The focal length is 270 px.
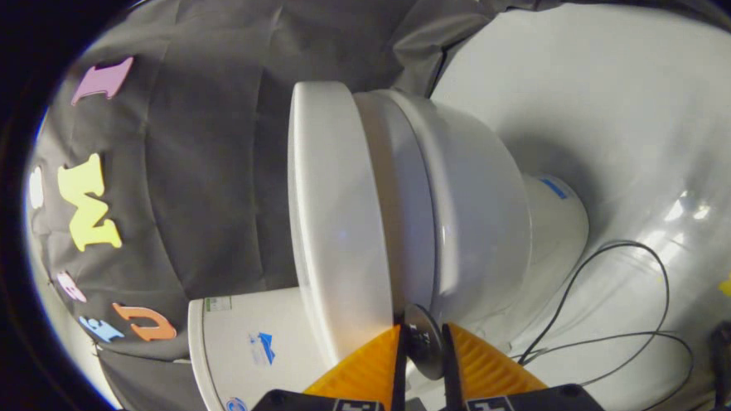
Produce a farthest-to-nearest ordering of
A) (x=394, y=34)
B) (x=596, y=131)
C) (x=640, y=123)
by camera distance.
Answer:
(x=394, y=34), (x=596, y=131), (x=640, y=123)

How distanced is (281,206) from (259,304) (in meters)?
0.538

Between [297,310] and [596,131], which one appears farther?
[297,310]

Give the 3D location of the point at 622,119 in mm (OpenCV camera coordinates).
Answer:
(375, -167, 240)

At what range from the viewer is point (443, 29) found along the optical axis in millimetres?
582

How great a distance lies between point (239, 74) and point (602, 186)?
96.5 cm

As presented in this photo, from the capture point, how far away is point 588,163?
31.1 cm

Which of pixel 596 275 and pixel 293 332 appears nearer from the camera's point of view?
pixel 596 275

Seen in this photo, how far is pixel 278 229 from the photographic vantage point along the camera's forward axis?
1.044 metres

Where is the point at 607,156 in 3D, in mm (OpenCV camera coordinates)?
(360, -98, 275)

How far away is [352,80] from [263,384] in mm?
941

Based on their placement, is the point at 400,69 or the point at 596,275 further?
the point at 400,69

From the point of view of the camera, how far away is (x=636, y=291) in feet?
0.673

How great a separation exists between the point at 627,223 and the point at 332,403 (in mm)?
429

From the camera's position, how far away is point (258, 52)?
64.4 cm

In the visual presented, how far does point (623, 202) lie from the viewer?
25.1 cm

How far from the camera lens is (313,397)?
0.066 m

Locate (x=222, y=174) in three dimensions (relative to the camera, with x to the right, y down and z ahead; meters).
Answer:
(-0.505, -0.128, 0.826)

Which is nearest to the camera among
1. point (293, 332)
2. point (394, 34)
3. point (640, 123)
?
point (640, 123)

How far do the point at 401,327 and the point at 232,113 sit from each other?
872 millimetres

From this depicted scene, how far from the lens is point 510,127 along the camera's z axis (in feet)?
1.535

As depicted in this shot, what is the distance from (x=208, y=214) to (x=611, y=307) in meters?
1.144

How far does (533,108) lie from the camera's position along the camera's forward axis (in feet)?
1.345
